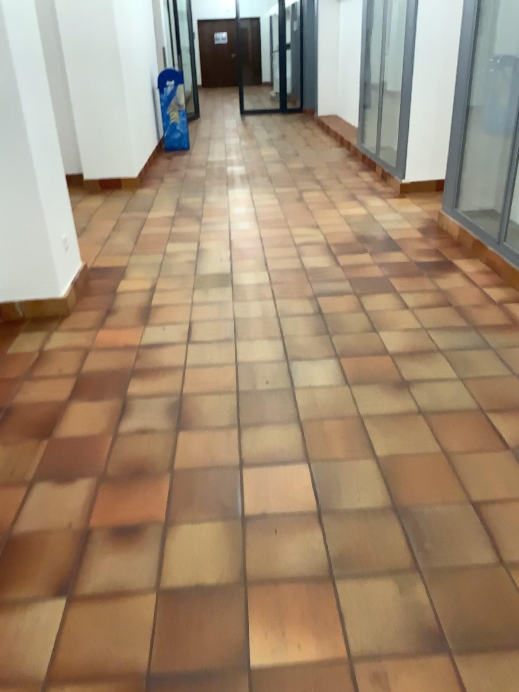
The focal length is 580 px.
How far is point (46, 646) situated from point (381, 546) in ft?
3.19

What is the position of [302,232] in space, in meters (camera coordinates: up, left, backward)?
(0.85, -0.36, -4.67)

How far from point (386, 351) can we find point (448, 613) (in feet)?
4.90

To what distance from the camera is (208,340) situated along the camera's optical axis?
304 cm

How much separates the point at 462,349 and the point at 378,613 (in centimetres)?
164

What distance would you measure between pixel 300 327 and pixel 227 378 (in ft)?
2.11

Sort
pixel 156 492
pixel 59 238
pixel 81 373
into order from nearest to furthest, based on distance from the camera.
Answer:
pixel 156 492 → pixel 81 373 → pixel 59 238

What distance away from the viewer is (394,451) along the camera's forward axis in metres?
2.17

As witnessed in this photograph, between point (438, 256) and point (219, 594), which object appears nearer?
point (219, 594)

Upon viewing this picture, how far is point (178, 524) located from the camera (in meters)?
1.87

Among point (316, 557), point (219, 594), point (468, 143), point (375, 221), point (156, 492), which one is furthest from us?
point (375, 221)

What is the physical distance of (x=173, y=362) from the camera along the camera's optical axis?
2.84 metres

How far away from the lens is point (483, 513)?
1.86 meters

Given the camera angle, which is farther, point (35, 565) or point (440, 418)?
point (440, 418)

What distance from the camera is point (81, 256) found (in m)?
4.34

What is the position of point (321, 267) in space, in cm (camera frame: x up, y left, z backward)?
(48, -43, -397)

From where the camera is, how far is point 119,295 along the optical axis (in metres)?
3.65

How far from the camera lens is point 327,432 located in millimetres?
2285

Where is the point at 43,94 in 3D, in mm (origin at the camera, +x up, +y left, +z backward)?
(1367, 1206, -3256)

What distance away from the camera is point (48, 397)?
261cm

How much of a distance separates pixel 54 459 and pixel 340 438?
3.60 ft

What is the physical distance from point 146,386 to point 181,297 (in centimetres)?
105

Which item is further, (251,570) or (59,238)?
(59,238)
